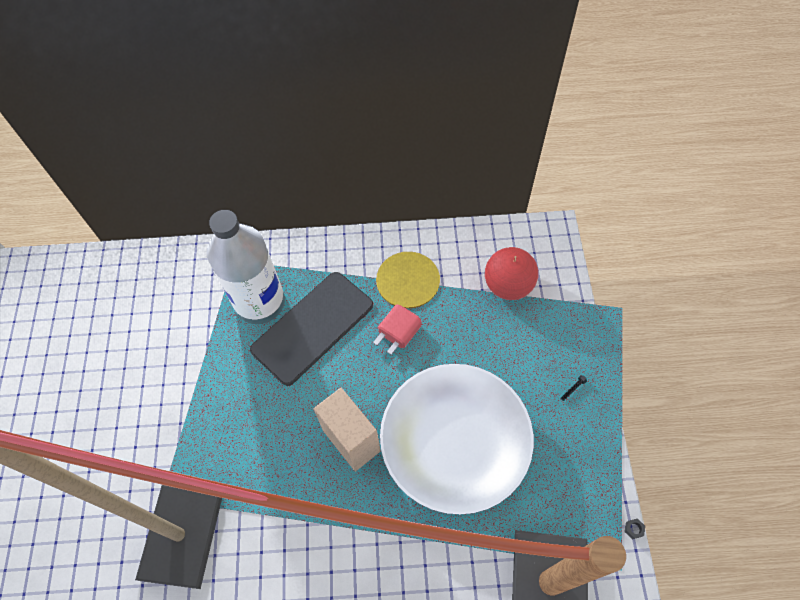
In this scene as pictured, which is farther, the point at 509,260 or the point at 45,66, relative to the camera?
the point at 45,66

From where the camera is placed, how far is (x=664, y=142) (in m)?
1.86

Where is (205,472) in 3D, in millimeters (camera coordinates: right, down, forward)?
(-232, 206, 802)

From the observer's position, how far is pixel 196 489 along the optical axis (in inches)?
17.87

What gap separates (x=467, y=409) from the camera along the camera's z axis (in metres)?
0.83

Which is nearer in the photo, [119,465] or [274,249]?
[119,465]

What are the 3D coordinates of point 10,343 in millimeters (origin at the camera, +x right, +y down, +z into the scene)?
(-514, 57, 888)

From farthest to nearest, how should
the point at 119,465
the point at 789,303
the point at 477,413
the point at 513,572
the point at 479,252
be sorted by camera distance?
the point at 789,303 → the point at 479,252 → the point at 477,413 → the point at 513,572 → the point at 119,465

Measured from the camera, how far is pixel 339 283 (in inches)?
35.69

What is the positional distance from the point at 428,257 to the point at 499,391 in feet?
0.73

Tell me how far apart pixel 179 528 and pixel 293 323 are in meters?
0.28

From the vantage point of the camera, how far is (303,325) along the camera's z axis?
879 millimetres

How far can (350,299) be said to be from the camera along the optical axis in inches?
35.24

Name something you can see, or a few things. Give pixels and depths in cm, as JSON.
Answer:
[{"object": "bowl", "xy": [456, 439], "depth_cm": 80.9}, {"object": "coaster", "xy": [408, 279], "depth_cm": 91.2}]

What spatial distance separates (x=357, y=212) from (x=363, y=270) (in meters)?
0.41

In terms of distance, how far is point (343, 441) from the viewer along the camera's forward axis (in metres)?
0.73

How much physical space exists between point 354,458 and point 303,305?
23.3 cm

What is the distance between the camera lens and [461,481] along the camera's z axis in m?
0.79
